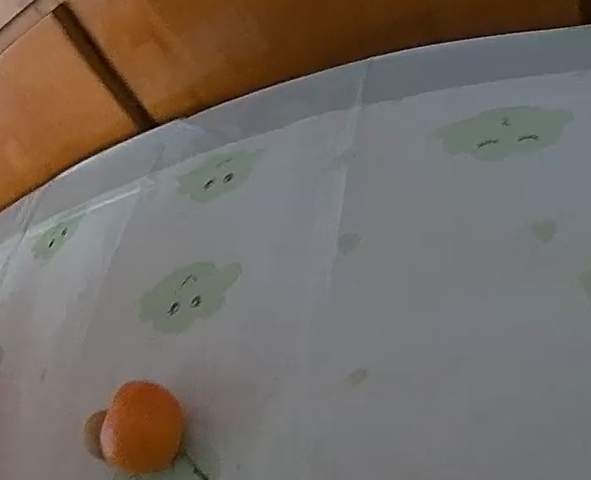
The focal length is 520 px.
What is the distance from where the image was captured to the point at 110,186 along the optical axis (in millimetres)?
409

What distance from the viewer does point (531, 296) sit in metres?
0.191

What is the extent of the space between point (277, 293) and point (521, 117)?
0.517 feet

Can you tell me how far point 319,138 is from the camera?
31.7 cm

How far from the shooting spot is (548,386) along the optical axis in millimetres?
165

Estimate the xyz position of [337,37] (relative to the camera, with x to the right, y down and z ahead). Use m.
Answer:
(0.023, -0.154, 0.378)

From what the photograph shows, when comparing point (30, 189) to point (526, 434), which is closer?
point (526, 434)

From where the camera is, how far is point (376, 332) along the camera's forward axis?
212 millimetres

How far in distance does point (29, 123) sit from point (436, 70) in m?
0.389

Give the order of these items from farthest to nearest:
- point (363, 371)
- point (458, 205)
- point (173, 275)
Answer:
point (173, 275)
point (458, 205)
point (363, 371)

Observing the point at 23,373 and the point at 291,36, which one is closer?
the point at 23,373

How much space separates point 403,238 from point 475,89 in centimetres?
11.7

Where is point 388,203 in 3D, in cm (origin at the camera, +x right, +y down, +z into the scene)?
(4.5, -1.8, 25.6)

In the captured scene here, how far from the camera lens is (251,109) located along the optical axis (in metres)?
0.380

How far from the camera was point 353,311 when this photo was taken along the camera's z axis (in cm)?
22.4

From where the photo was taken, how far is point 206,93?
43.5 cm

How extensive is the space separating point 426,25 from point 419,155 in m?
0.145
